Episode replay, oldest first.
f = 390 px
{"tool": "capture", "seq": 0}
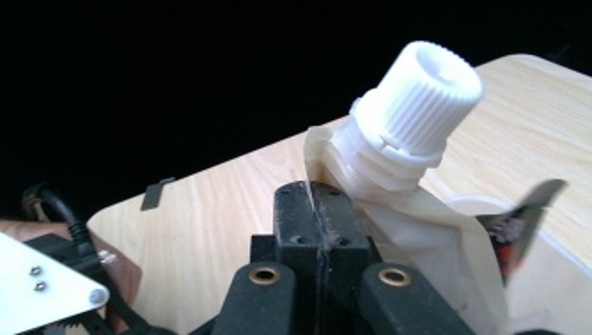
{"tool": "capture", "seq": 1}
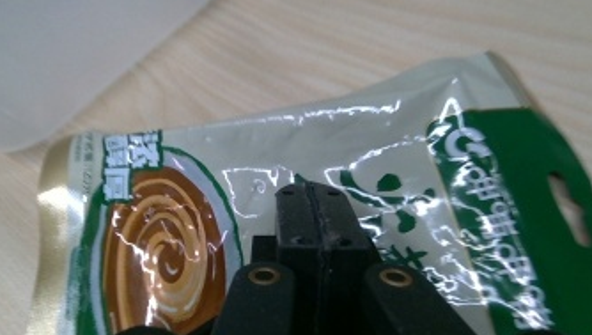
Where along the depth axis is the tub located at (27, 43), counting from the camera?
15.8 cm
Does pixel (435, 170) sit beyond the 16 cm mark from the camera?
no
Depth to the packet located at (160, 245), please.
10.7 cm
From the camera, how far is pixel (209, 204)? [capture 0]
42.4 cm
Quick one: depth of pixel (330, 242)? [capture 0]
7.6 cm
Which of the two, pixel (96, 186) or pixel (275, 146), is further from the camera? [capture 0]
pixel (96, 186)
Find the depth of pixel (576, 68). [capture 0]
126.5 cm
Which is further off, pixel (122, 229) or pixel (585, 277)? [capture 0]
pixel (122, 229)
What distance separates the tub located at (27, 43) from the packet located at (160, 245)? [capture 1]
11.8 cm
